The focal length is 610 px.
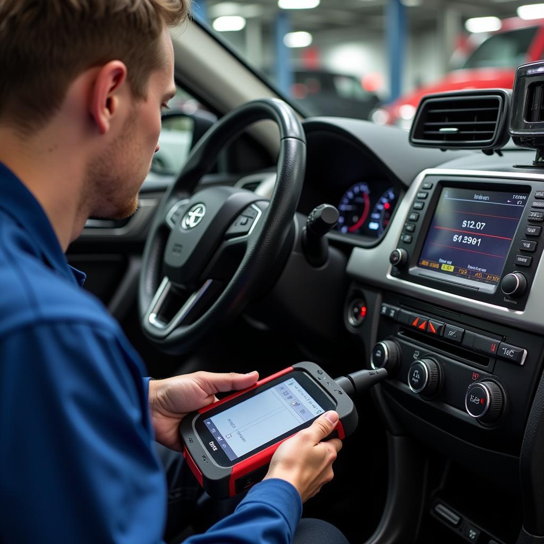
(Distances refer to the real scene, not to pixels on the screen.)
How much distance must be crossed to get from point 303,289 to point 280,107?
0.40 meters

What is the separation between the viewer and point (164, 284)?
142 cm

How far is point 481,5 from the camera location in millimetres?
13523

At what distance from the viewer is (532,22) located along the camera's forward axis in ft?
19.4

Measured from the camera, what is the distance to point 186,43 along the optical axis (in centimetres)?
168

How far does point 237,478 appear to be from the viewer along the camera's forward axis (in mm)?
881

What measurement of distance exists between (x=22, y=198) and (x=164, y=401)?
1.72 feet

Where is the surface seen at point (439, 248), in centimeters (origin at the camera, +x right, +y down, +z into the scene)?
(33, -5, 121)

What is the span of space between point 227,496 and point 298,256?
0.60m

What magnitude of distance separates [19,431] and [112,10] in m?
0.45

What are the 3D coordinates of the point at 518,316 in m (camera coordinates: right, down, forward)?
(0.40, 0.07, 1.00)

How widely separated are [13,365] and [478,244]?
877 millimetres

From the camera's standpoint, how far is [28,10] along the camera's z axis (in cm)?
65

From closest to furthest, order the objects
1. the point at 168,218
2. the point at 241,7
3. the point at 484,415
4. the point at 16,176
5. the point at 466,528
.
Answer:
the point at 16,176 → the point at 484,415 → the point at 466,528 → the point at 168,218 → the point at 241,7

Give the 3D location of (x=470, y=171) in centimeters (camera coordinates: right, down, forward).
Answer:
(38, -19, 119)

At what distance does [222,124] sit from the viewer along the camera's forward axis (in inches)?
57.2

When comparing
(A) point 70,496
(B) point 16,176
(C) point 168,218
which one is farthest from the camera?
(C) point 168,218

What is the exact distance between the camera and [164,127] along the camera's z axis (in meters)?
2.36

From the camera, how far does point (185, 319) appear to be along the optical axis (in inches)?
50.8

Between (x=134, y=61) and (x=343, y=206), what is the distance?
3.41 ft

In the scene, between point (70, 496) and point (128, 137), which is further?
point (128, 137)

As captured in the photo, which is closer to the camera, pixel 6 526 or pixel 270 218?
pixel 6 526

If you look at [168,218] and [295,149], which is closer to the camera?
[295,149]
